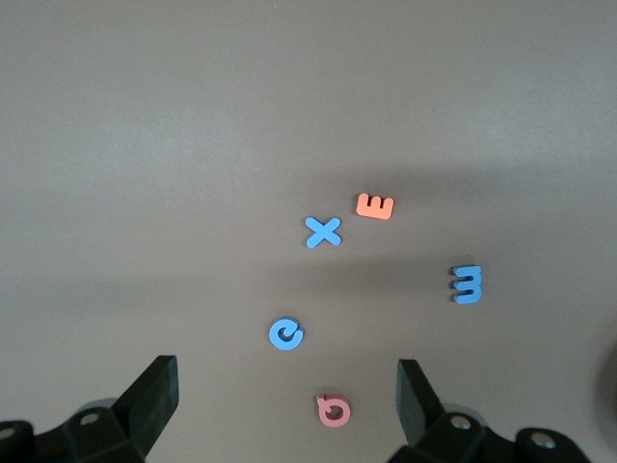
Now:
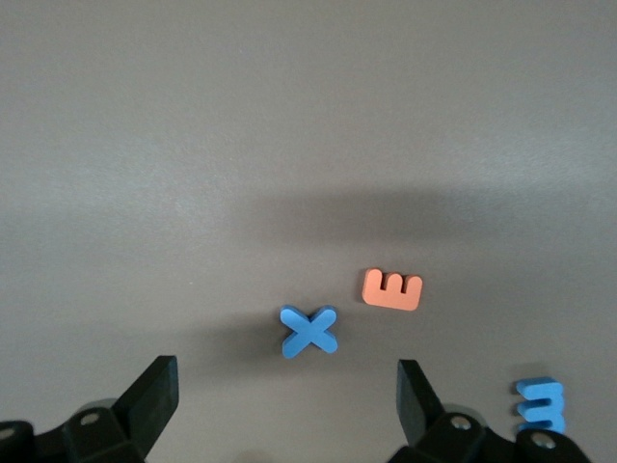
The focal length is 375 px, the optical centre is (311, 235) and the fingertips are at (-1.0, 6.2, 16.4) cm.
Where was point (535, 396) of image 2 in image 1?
[463, 274]
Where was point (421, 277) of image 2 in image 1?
[393, 198]
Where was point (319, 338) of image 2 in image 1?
[329, 235]
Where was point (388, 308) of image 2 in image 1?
[371, 217]
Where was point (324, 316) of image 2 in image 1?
[332, 222]
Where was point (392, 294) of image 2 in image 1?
[374, 209]
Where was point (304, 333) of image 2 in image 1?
[320, 232]
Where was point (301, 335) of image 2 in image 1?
[318, 233]
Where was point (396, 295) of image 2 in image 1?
[377, 209]
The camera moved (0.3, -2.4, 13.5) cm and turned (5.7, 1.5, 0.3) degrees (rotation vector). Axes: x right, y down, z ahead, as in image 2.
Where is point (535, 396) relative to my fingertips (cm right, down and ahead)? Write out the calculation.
Same point in image 1: (463, 274)
Lens distortion: small
Without the rotation = (463, 274) rotated by (-5.7, -1.5, -0.3) degrees = (454, 311)
Disparity in y = 311 - 396 = -85 px
Pixels from centre = 311 - 235 = 76 px
Depth = (focal length * move down - pixels from centre * move ahead) / disparity = (375 * (-2.4) - 76 * 13.5) / (-85) = (-900 - 1026) / (-85) = -1926 / (-85) = 22.7 cm
Right of the camera: about 13.7 cm
Down from the camera: about 9.9 cm
From the fingertips = (right, down, depth) - fingertips = (13.7, 9.9, 22.7) - (-1.0, 6.2, 16.4) = (14.7, 3.7, 6.3) cm
Is that point where the fingertips would close? no
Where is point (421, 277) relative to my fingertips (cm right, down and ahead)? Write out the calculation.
Same point in image 1: (393, 198)
Lens distortion: small
Without the rotation = (393, 198) rotated by (-5.7, -1.5, -0.3) degrees = (382, 235)
Disparity in y = 235 - 277 = -42 px
Pixels from centre = 235 - 235 = 0 px
Depth = (focal length * move down - pixels from centre * move ahead) / disparity = (375 * (-2.4) - 0 * 13.5) / (-42) = (-900 - 0) / (-42) = -900 / (-42) = 21.4 cm
Right of the camera = (x - centre x) * depth / focal length = (421 - 311) * 21.4 / 375 = 6.3 cm
Down from the camera = (y - centre y) * depth / focal length = (277 - 235) * 21.4 / 375 = 2.4 cm
From the fingertips = (right, down, depth) - fingertips = (6.3, 2.4, 21.4) - (-1.0, 6.2, 16.4) = (7.3, -3.8, 5.0) cm
Is that point where the fingertips would close? no
